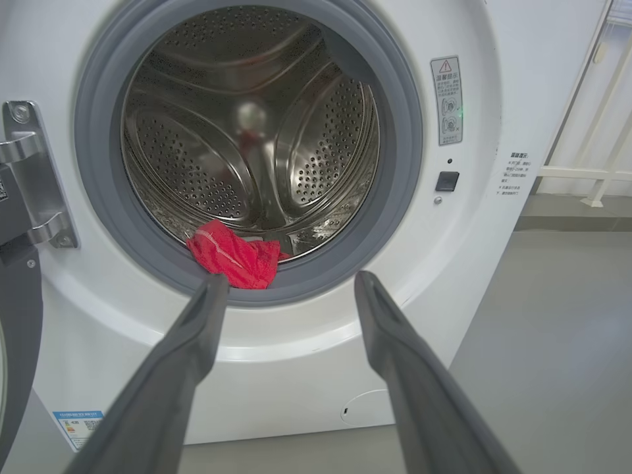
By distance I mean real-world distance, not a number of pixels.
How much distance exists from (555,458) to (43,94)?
0.831 m

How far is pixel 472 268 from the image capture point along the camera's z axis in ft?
1.282

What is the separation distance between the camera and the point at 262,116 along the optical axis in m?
0.585

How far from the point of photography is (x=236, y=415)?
44.9cm

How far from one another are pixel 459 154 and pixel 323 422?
41.8cm

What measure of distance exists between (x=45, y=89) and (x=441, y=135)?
34.8 cm

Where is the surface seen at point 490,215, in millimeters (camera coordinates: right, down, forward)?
(186, -23, 358)

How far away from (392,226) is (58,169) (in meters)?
0.329

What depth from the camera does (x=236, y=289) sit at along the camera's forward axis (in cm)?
37.9

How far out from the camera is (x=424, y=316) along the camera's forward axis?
416 mm

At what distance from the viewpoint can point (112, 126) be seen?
261mm

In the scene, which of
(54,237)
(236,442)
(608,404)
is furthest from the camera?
(608,404)

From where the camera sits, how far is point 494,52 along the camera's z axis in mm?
274

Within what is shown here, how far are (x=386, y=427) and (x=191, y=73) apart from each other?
67.9 centimetres

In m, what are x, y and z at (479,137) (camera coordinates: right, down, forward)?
(0.159, -0.098, 0.324)

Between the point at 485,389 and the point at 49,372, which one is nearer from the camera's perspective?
the point at 49,372

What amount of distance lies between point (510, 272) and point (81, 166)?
3.630 ft

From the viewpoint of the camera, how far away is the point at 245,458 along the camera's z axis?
0.492m

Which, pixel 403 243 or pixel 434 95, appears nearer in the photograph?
pixel 434 95

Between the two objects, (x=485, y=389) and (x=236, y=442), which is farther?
(x=485, y=389)

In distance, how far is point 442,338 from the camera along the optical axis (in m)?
0.443

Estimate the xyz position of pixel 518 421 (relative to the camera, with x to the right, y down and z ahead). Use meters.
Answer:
(0.359, 0.327, 0.597)

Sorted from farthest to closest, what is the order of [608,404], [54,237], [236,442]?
[608,404] → [236,442] → [54,237]
